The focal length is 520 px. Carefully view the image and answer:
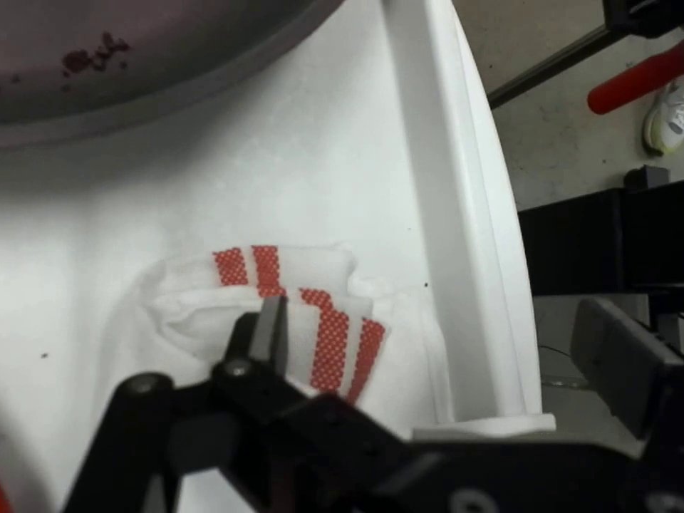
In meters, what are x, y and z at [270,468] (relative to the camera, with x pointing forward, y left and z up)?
(0.101, 0.014, -0.041)

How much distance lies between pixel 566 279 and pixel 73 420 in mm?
401

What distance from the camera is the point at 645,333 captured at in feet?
0.44

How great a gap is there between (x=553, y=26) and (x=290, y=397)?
1.58 m

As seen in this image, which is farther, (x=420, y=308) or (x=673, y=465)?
(x=420, y=308)

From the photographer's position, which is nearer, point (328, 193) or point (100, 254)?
point (100, 254)

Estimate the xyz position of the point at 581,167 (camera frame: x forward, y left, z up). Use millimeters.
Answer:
(1462, -661, 245)

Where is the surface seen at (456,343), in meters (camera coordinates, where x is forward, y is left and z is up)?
(0.223, -0.048, -0.037)

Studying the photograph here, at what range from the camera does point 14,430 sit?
0.556ft

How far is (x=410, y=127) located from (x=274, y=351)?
0.14 m

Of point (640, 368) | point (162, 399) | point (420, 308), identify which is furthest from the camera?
point (420, 308)

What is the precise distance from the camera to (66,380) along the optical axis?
177 millimetres

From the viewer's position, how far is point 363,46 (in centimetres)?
23.7

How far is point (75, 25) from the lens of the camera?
19.0 cm

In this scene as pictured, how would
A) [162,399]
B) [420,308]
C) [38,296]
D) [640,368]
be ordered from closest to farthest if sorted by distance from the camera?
1. [162,399]
2. [640,368]
3. [38,296]
4. [420,308]

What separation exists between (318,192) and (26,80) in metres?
0.11

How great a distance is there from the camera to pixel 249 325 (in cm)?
14.7

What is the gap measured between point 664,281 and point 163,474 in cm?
40.9

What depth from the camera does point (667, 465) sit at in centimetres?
8.3

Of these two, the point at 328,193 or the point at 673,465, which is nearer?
the point at 673,465

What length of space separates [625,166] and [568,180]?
0.23 m

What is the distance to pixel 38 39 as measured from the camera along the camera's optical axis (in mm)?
184

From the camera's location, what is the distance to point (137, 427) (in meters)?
0.10
